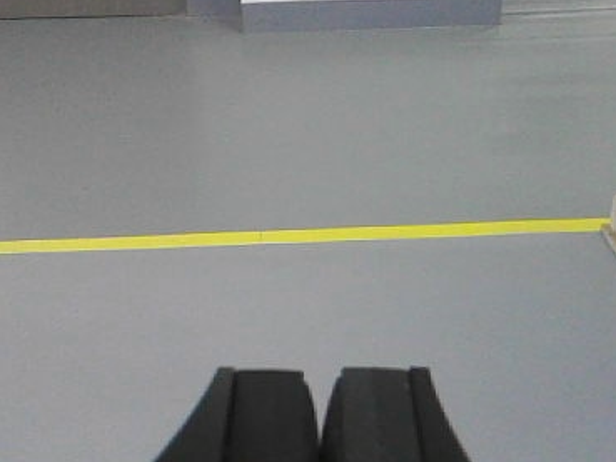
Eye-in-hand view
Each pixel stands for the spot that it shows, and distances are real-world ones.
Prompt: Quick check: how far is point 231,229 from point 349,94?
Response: The 3D distance between point 231,229 and point 349,94 comes to 0.82m.

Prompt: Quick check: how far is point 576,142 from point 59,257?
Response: The 3D distance between point 576,142 and point 59,257 comes to 1.34m.

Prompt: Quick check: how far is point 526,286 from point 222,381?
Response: The 3D distance between point 526,286 and point 222,381 comes to 1.56m.

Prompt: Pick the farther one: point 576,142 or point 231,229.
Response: Checking point 576,142 against point 231,229, the farther from the camera turns out to be point 576,142.

